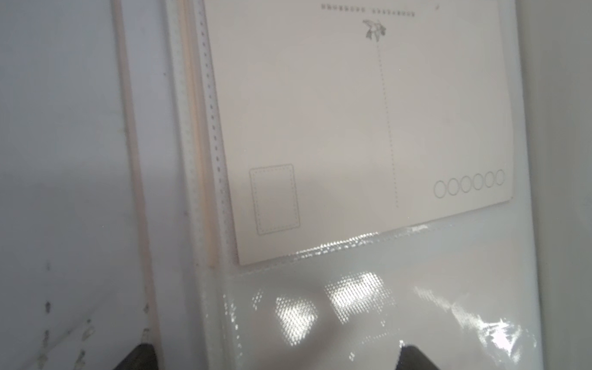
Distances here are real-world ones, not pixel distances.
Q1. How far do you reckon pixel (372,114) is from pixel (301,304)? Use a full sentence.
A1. A straight line from pixel (372,114) to pixel (301,304) would be 7.4 centimeters long.

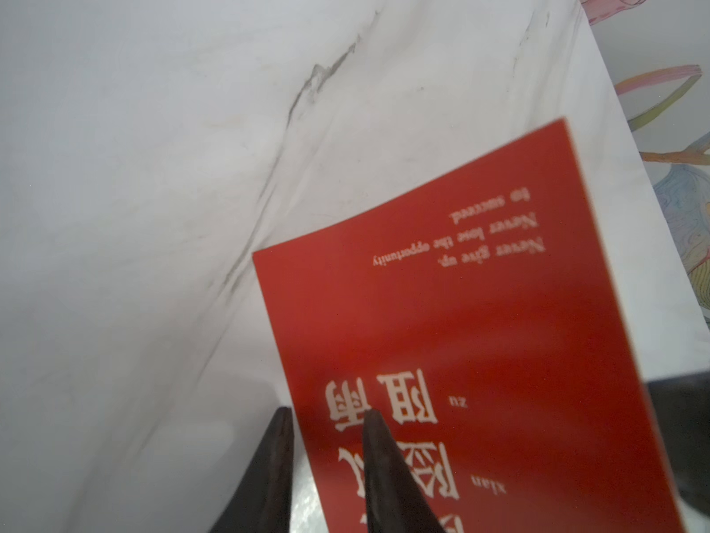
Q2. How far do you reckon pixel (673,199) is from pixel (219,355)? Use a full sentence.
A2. A straight line from pixel (673,199) to pixel (219,355) would be 47.2 centimeters long.

